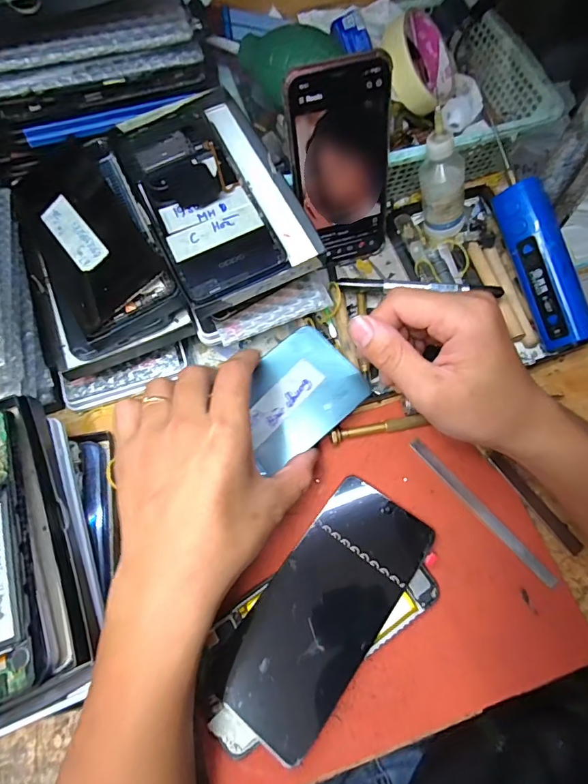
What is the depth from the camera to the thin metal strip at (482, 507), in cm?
32.0
